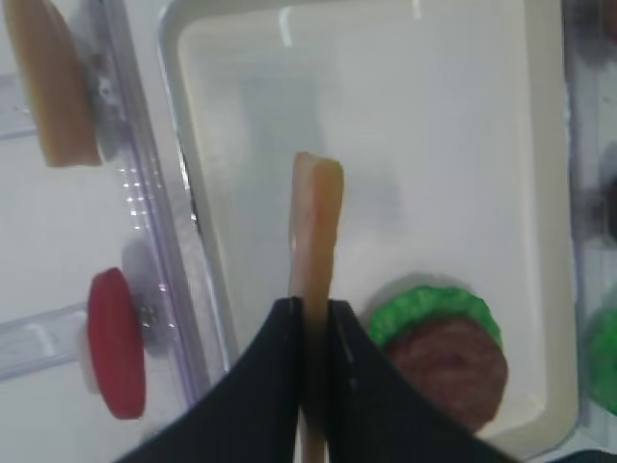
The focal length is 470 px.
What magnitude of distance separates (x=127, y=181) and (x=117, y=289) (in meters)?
0.07

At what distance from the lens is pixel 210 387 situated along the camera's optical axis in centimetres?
31.0

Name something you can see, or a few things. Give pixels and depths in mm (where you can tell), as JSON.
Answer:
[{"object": "thin pale orange cheese slice", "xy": [317, 217]}, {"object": "white tray", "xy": [463, 116], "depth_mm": 323}]

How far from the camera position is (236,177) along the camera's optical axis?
298 mm

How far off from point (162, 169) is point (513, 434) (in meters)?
0.33

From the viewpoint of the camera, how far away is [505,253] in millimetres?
349

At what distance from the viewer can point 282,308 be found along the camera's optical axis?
0.11 meters

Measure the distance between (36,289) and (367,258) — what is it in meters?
0.21

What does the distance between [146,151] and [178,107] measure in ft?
0.11

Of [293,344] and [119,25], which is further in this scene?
[119,25]

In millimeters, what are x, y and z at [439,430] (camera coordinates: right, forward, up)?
(18, 65, -30)

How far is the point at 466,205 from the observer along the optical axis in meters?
0.34

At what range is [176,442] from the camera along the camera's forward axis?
0.201 feet

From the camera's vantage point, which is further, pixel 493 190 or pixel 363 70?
pixel 493 190

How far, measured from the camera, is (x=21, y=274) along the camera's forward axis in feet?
0.91

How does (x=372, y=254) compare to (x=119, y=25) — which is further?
(x=372, y=254)

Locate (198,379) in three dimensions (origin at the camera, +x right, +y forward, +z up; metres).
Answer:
(-0.072, 0.308, -0.110)

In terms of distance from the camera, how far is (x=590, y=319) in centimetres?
37.9
